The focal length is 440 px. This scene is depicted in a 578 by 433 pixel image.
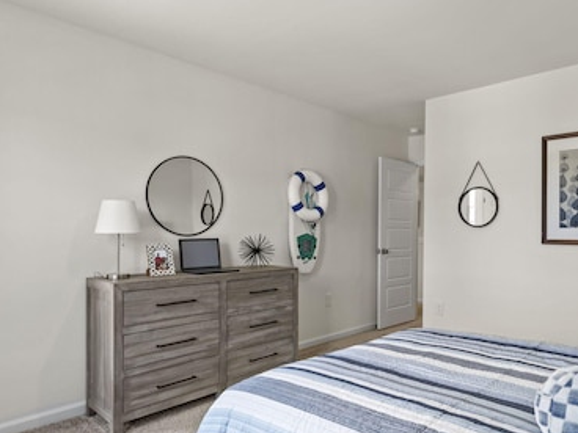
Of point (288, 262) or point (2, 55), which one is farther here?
point (288, 262)

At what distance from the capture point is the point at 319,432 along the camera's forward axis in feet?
3.89

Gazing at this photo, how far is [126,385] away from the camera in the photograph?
271 cm

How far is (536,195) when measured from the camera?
3305 mm

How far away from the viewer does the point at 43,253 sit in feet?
9.52

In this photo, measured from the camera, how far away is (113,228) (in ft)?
9.36

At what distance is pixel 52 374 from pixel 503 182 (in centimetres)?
352

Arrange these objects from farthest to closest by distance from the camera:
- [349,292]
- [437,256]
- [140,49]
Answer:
[349,292] > [437,256] > [140,49]

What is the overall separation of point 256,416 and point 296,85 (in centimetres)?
317

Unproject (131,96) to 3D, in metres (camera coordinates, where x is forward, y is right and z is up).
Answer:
(3.29, -1.05, 0.82)

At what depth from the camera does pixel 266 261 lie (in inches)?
159

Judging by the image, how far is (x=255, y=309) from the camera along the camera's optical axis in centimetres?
337

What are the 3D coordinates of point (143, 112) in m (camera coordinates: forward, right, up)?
(3.35, -0.99, 0.72)

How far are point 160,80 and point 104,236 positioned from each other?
119 cm

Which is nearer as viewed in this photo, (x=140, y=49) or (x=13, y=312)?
(x=13, y=312)

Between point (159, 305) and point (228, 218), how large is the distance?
3.73 ft

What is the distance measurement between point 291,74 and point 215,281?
1.79 meters

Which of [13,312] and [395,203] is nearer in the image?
[13,312]

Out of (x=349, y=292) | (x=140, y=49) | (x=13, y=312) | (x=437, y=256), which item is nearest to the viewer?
(x=13, y=312)

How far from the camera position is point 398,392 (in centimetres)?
134

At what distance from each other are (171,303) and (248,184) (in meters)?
1.40

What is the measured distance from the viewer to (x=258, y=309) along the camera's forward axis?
3386 mm

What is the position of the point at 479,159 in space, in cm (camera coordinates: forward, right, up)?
(368, 167, 50)
